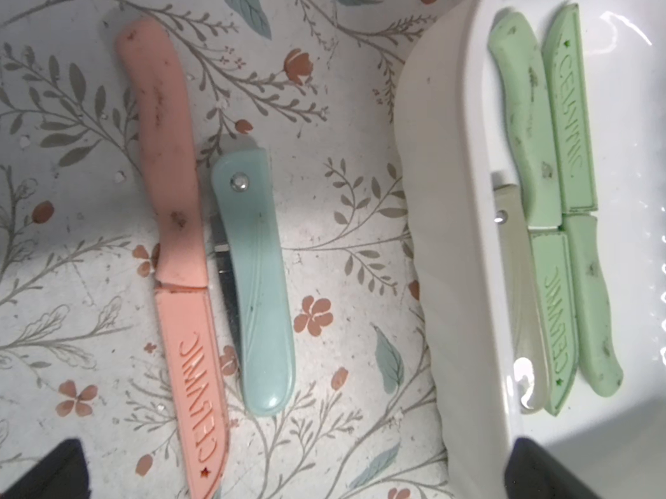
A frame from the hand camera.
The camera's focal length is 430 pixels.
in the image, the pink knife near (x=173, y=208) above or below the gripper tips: above
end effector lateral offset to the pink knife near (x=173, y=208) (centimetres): left 4.2
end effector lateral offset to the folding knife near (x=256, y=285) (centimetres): left 1.4
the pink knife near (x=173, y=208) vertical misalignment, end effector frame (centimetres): up 2.4
